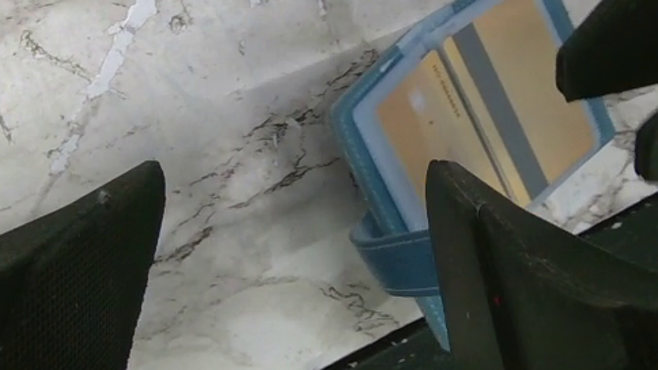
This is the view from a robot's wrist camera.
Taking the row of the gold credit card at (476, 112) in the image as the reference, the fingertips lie below it.
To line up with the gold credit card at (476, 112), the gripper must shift right.
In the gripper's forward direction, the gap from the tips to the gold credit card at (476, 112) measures 7 centimetres.
